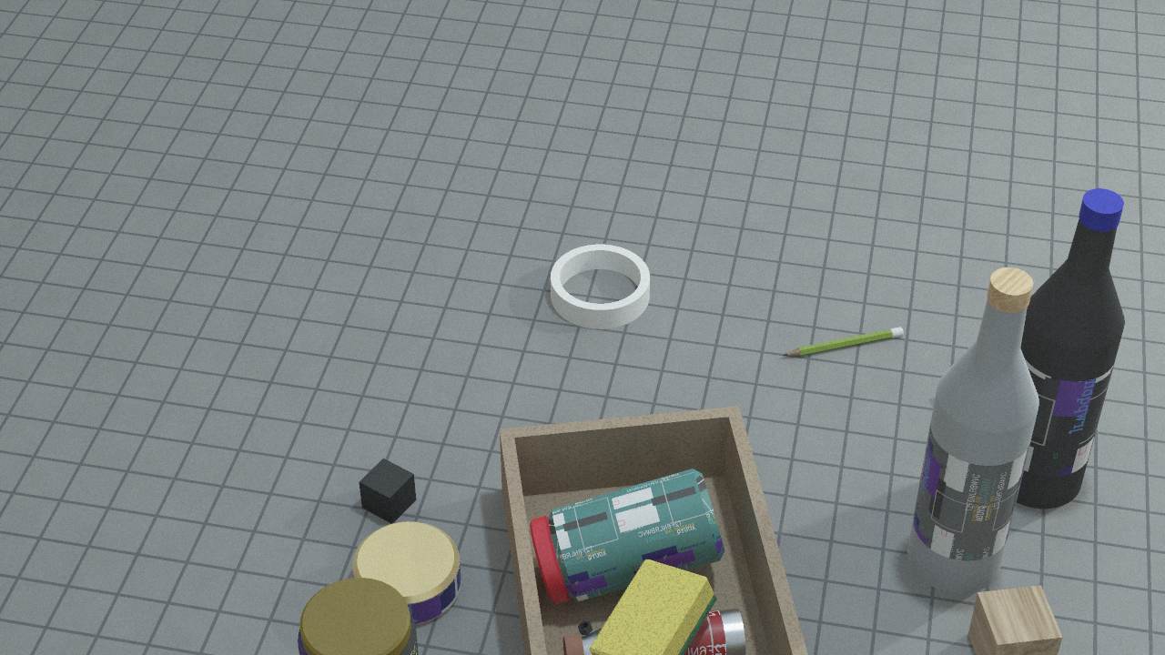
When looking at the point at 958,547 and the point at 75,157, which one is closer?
the point at 958,547

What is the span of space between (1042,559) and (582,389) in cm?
42.5

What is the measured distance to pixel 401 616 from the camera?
51.93 inches

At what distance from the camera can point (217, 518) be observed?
61.30 inches

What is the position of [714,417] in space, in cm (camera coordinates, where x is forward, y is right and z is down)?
(154.0, 10.9, 7.4)

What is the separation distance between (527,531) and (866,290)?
1.594ft

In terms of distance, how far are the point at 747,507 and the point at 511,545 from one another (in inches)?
7.53

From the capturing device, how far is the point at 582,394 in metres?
1.665

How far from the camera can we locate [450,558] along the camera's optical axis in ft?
4.858

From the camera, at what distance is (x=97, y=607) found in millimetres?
1489

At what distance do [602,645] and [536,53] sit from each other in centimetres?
87.0

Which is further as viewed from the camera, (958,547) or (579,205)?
(579,205)

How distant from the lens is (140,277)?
1780 millimetres

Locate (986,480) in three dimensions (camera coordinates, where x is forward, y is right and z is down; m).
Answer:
(1.409, 0.305, 0.116)

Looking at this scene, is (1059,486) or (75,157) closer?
(1059,486)

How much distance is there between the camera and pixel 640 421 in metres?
1.536

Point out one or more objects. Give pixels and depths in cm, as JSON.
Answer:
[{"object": "bottle", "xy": [1072, 355], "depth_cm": 144.5}]

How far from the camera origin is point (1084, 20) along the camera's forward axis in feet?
6.898
